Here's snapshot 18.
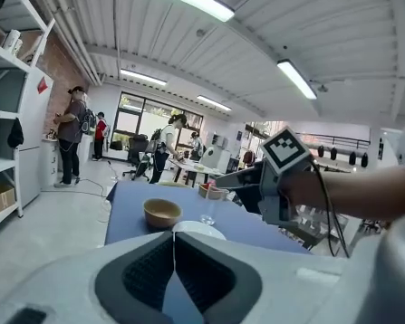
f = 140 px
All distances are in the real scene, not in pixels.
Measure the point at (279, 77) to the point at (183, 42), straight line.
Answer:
2.02 m
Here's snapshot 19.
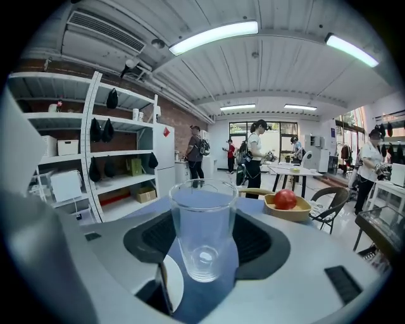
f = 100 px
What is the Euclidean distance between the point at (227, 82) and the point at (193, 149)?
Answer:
2.08 m
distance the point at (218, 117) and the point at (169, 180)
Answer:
4.20 m
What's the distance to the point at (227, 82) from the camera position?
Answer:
2.14 m
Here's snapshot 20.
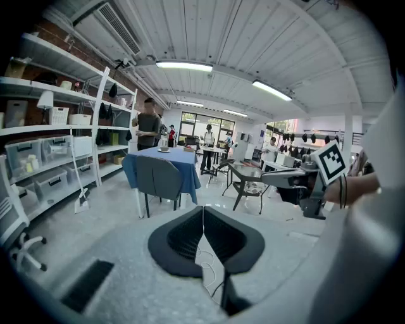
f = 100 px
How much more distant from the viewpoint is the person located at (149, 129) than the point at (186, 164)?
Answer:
0.65 m
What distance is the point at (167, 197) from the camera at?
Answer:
0.83 m
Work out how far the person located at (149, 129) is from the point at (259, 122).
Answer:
5.65 m
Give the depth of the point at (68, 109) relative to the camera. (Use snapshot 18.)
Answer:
1.35 m
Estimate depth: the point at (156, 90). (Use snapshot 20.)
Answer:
3.37 m
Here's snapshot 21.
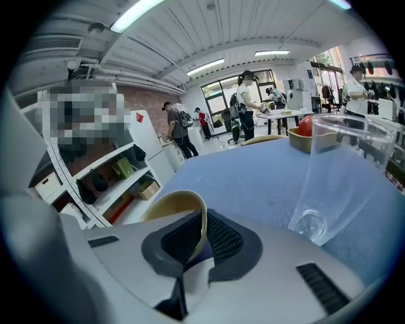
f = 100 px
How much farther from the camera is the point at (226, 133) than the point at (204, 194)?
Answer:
4.06 m
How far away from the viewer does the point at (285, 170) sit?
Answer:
0.19 m
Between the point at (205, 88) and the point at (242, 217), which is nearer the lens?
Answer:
The point at (242, 217)
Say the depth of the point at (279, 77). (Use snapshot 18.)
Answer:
2.53 m
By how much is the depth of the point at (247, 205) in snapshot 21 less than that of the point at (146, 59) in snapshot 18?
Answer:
2.41 m
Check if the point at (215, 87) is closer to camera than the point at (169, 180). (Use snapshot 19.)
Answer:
No
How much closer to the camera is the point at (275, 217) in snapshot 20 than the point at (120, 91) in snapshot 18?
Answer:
2.67 m
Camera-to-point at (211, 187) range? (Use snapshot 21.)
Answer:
0.24 m
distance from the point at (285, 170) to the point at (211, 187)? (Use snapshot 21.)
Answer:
0.19 m
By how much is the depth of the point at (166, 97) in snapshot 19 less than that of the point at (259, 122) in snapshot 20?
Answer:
2.67 m
